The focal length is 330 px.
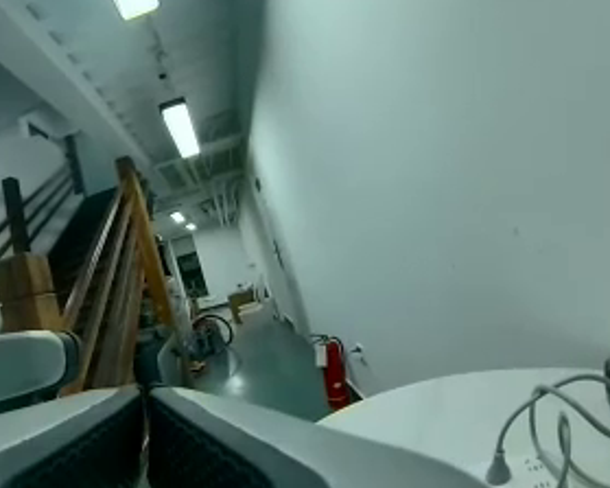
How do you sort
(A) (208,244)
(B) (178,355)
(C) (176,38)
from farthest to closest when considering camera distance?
(A) (208,244), (B) (178,355), (C) (176,38)

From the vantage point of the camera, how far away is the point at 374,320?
5.178 feet

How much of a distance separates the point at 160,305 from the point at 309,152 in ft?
6.015

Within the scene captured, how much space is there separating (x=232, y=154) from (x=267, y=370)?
95.16 inches

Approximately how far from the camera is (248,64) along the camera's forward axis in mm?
2112

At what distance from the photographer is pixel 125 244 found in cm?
215.3

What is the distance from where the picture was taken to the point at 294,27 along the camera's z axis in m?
1.238

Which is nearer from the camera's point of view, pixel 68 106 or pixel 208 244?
pixel 68 106

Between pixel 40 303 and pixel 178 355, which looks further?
pixel 178 355

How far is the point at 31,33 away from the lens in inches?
37.62

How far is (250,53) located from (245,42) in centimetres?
7.9

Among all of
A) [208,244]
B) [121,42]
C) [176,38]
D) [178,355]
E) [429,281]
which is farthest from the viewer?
[208,244]

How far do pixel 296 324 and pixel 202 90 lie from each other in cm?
260.7

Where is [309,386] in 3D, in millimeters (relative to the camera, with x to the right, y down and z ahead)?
(79, 1031, 2455)

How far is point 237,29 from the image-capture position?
1.958 m

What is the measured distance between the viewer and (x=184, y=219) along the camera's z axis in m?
4.148

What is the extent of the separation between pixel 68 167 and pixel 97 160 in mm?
425

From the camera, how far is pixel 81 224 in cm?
344.2

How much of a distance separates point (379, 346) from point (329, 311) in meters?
0.760

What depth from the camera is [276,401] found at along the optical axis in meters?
2.300

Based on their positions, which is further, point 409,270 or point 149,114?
point 149,114

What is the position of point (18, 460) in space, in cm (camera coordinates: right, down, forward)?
(-5.5, 5.1, 4.6)

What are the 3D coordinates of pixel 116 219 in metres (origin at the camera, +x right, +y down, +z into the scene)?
(-1.290, -0.162, 2.040)
